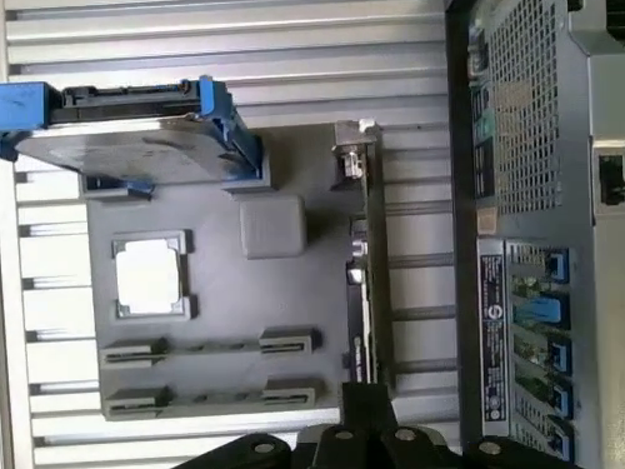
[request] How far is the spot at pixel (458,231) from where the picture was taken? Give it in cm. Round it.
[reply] Somewhere near 35 centimetres.
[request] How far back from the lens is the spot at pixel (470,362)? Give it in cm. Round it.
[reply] Close to 34 centimetres.
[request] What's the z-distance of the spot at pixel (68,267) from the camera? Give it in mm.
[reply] Estimated at 371 millimetres.
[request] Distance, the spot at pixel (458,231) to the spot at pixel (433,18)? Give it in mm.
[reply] The distance is about 162 millimetres.
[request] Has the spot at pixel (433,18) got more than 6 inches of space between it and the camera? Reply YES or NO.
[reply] YES.
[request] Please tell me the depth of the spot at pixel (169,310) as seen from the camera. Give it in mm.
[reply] Approximately 348 millimetres.
